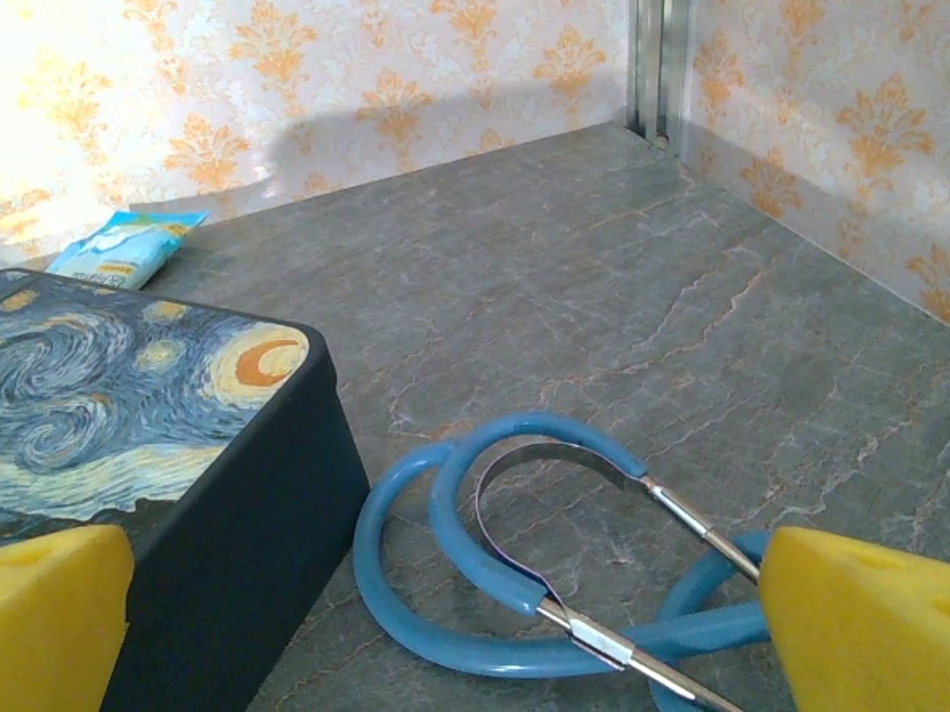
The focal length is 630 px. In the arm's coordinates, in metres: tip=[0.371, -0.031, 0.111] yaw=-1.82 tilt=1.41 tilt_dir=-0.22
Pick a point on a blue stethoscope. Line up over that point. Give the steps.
Blue stethoscope: pixel (682, 632)
Spot straight below the gripper: below the picture
Error right in the picture ~ 0.045 m
Error up in the picture ~ 0.024 m
Picture right, in the arm's axes = (cos(yaw), sin(yaw)) = (cos(-1.82), sin(-1.82)) = (-0.247, -0.969)
Picture up, in the arm's axes = (-sin(yaw), cos(yaw)) = (0.969, -0.247)
Move = error right * picture right + error up * picture up = 0.045 * (-0.247, -0.969) + 0.024 * (0.969, -0.247) = (0.012, -0.050) m
New position = tip + move = (0.371, -0.031) + (0.012, -0.050) = (0.383, -0.081) m
Distance to move = sqrt(0.012**2 + (-0.050)**2) = 0.051 m
Lined up to begin with (within 0.02 m)? 0.051 >= 0.02, so no
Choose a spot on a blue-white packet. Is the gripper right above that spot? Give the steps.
Blue-white packet: pixel (122, 256)
Spot straight below the gripper: below the picture
Error right in the picture ~ -0.214 m
Error up in the picture ~ 0.278 m
Picture right, in the arm's axes = (cos(yaw), sin(yaw)) = (cos(-1.82), sin(-1.82)) = (-0.247, -0.969)
Picture up, in the arm's axes = (-sin(yaw), cos(yaw)) = (0.969, -0.247)
Move = error right * picture right + error up * picture up = -0.214 * (-0.247, -0.969) + 0.278 * (0.969, -0.247) = (0.322, 0.139) m
New position = tip + move = (0.371, -0.031) + (0.322, 0.139) = (0.693, 0.108) m
Distance to move = sqrt(0.322**2 + 0.139**2) = 0.351 m
Lined up (within 0.02 m)? 0.351 >= 0.02, so no
